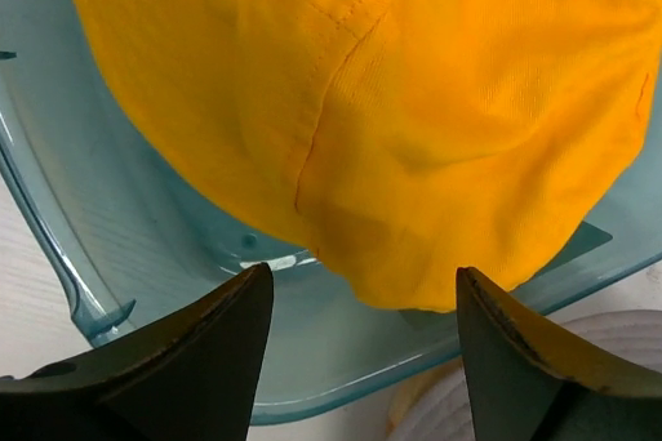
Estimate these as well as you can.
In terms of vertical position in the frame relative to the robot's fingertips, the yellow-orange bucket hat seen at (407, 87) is further up.
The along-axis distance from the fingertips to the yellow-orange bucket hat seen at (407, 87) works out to 3.0 cm.
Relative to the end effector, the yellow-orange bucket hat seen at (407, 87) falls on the right.
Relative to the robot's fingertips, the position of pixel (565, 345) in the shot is lower.
